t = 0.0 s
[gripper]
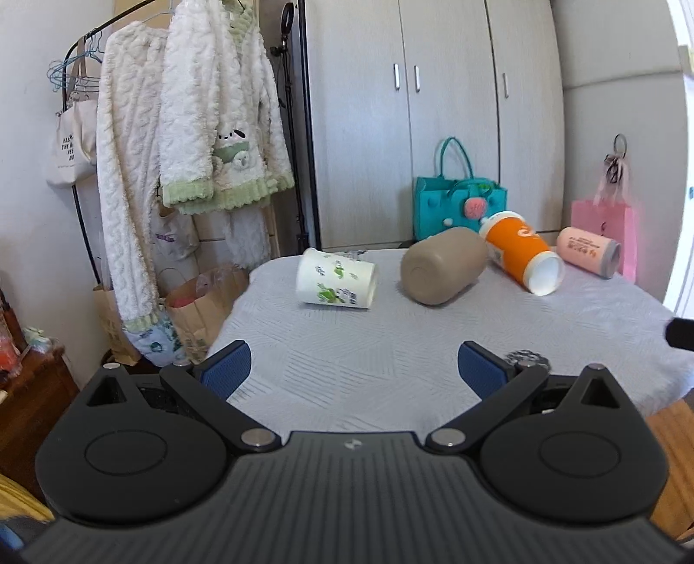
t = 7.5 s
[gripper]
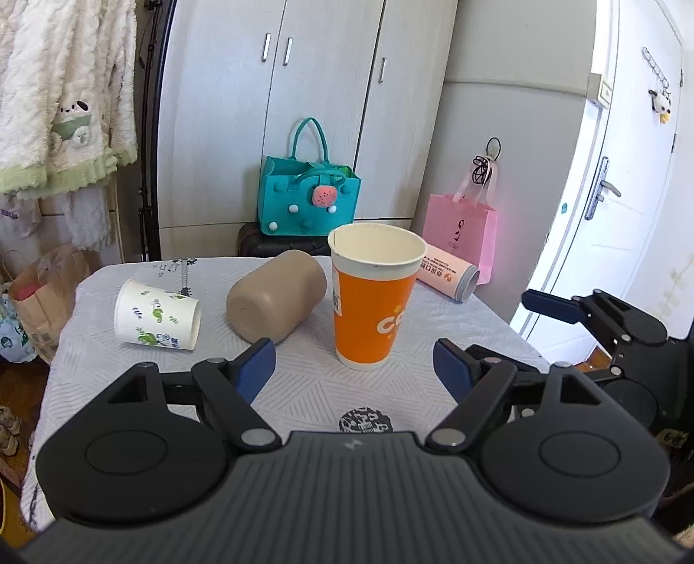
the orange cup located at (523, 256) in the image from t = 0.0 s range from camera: 37.4 centimeters
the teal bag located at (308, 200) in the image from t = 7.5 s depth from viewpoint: 90.8 centimeters
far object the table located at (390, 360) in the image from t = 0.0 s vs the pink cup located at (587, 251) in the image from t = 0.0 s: The pink cup
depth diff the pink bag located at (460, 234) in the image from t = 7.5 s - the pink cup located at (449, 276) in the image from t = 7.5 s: 60.0 centimeters
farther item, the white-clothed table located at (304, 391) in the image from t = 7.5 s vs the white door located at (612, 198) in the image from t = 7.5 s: The white door
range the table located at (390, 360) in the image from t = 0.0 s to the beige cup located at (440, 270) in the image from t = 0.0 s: 11.6 centimeters
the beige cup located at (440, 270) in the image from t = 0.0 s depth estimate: 33.8 centimeters
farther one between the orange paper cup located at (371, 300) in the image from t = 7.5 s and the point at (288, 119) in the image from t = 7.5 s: The point at (288, 119) in the image from t = 7.5 s
